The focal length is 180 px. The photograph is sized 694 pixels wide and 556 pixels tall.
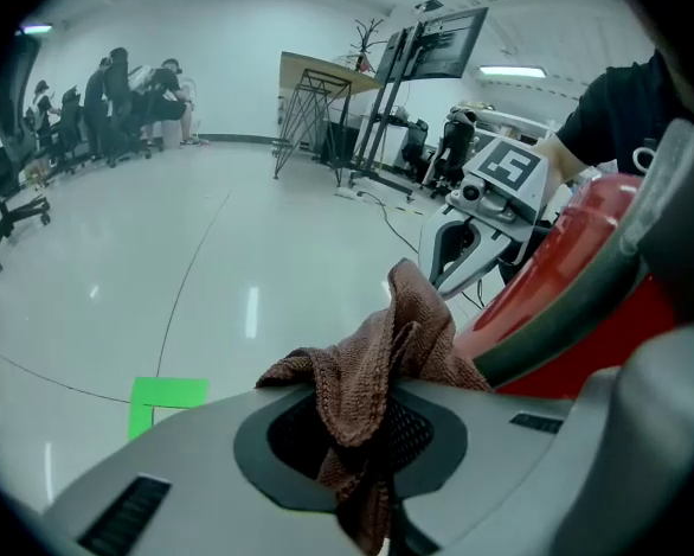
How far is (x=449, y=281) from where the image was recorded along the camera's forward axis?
0.161 meters

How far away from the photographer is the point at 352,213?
0.892 meters

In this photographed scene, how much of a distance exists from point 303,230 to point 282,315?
0.380m

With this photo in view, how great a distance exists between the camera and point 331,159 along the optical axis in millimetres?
1739

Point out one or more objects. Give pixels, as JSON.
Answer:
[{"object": "brown cloth", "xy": [368, 359]}]

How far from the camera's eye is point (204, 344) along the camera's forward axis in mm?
267

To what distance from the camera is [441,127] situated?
9.000 feet

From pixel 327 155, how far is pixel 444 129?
1701mm

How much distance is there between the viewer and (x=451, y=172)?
191.9 centimetres

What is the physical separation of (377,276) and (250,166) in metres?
1.333

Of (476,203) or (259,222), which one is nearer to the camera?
(476,203)

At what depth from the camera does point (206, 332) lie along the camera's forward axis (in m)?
0.284

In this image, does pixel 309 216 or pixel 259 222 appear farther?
pixel 309 216

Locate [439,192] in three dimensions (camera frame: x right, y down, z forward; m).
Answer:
(1.384, -1.266, 2.331)

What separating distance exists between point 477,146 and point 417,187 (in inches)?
55.75

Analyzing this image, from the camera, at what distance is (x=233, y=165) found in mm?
1096

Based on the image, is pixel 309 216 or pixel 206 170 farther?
pixel 206 170

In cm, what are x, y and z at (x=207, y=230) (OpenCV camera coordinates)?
(-46.1, -15.6, 49.2)
